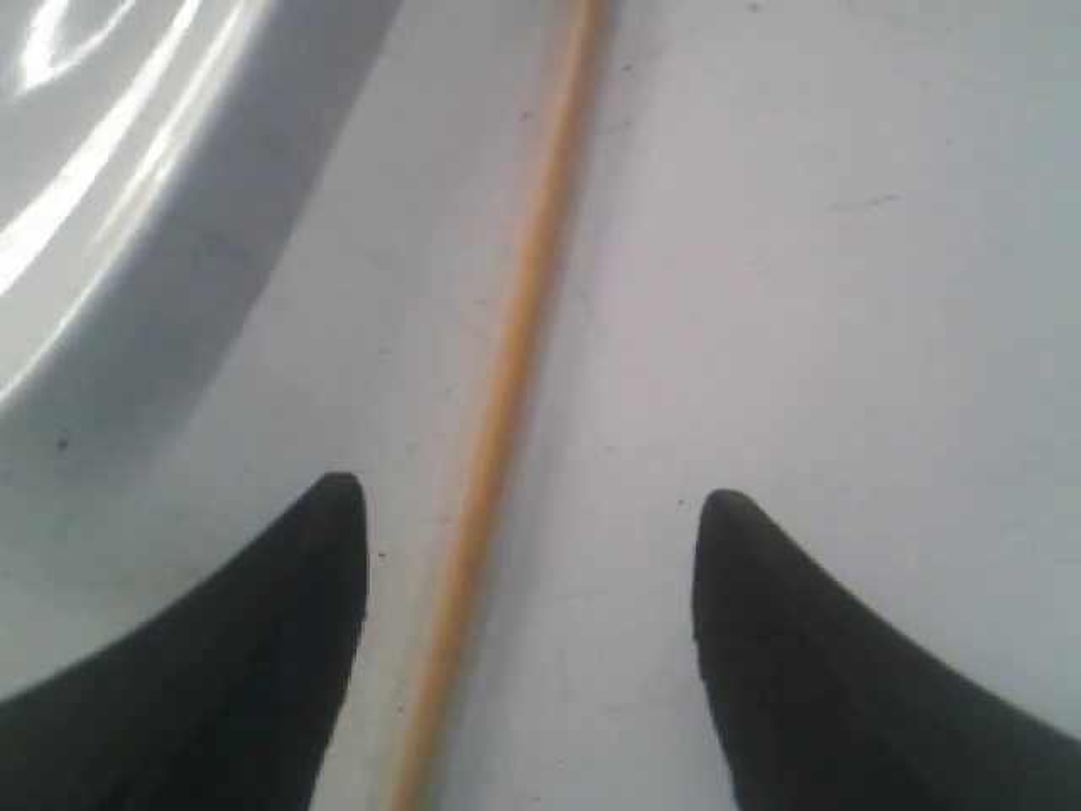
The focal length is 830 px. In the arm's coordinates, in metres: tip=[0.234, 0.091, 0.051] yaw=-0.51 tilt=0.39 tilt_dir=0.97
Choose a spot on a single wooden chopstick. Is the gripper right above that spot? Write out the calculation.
Single wooden chopstick: at (516, 338)
Spot straight below the gripper: (522, 539)
Gap right in the picture ≈ -0.002 m
Gap up in the picture ≈ 0.040 m
Picture right, in the arm's axes = (cos(yaw), sin(yaw)) = (cos(-0.51), sin(-0.51)) = (0.873, -0.488)
Picture up, in the arm's axes = (-sin(yaw), cos(yaw)) = (0.488, 0.873)
Move = gap right × picture right + gap up × picture up = -0.002 × (0.873, -0.488) + 0.040 × (0.488, 0.873) = (0.018, 0.036) m
Goal = tip + move = (0.234, 0.091) + (0.018, 0.036) = (0.252, 0.127) m
Length of the move = √(0.018² + 0.036²) = 0.040 m
Lined up (within 0.02 m)? 0.040 ≥ 0.02, so no
